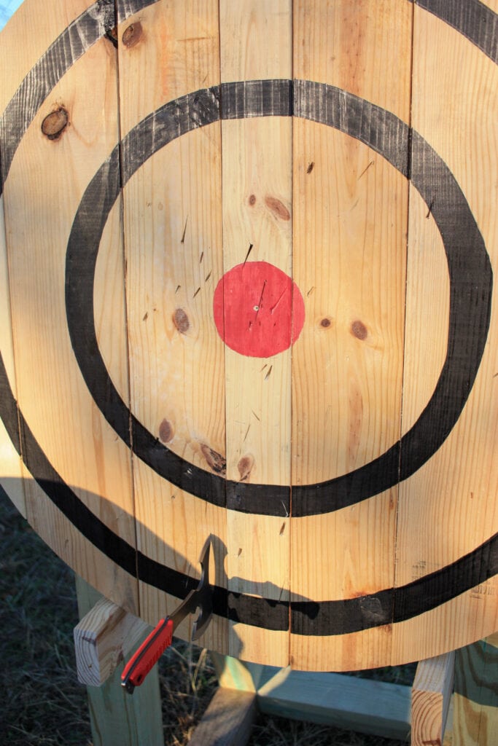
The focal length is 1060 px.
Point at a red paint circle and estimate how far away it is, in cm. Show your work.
Position in the image: (258, 309)
Endpoints: (238, 264), (277, 353)
Apparent size = sqrt((277 - 238)**2 + (353 - 264)**2) = 97 px
True size ~ 11.3 cm
Distance = focal length * true size / apparent size = 1060 * 11.3 / 97 = 123.5 cm
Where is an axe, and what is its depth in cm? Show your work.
Position in the image: (168, 627)
Endpoints: (125, 688), (211, 540)
Apparent size = sqrt((211 - 125)**2 + (688 - 540)**2) = 171 px
True size ~ 19.9 cm
Distance = focal length * true size / apparent size = 1060 * 19.9 / 171 = 123.4 cm
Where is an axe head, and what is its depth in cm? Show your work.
Position in the image: (203, 595)
Endpoints: (195, 640), (209, 536)
Apparent size = sqrt((209 - 195)**2 + (640 - 536)**2) = 105 px
True size ~ 12.7 cm
Distance = focal length * true size / apparent size = 1060 * 12.7 / 105 = 128.2 cm
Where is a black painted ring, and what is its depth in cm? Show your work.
Position in the image: (454, 244)
Endpoints: (185, 97), (400, 479)
Apparent size = sqrt((400 - 185)**2 + (479 - 97)**2) = 438 px
True size ~ 49.4 cm
Distance = focal length * true size / apparent size = 1060 * 49.4 / 438 = 119.6 cm
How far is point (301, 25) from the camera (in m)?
1.15
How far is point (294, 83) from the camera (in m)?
1.17
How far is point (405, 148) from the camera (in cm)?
114.2
